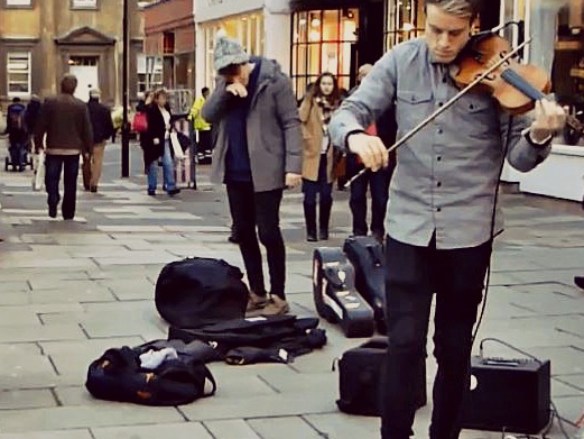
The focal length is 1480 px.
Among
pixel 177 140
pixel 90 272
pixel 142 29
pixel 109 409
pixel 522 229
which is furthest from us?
pixel 142 29

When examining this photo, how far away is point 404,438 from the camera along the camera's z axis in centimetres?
557

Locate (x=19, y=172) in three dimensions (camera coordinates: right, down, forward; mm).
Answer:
(-5589, -967, 30180)

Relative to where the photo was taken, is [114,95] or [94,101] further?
[114,95]

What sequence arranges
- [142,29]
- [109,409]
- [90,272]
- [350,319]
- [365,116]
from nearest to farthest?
[365,116], [109,409], [350,319], [90,272], [142,29]

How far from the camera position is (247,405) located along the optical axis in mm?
7356

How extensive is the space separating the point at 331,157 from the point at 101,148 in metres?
10.0

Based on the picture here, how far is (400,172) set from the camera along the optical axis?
5560mm

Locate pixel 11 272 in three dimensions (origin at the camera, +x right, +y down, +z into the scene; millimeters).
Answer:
(-2372, 446, 12435)

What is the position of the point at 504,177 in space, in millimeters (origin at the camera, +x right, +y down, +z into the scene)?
(2942, -572, 20563)

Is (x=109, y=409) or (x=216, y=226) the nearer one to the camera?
(x=109, y=409)

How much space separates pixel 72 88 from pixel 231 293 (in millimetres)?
9430

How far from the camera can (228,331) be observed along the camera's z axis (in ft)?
28.5

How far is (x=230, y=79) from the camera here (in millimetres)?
9653

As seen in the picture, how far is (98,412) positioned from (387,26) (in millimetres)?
19124

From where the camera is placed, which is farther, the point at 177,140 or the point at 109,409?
the point at 177,140

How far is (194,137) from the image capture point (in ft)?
85.6

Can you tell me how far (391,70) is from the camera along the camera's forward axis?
5.59m

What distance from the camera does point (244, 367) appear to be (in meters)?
8.34

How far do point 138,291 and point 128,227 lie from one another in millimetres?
5517

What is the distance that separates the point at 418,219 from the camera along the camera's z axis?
5446 millimetres

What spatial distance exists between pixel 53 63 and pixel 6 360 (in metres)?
53.2

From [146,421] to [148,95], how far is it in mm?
17280
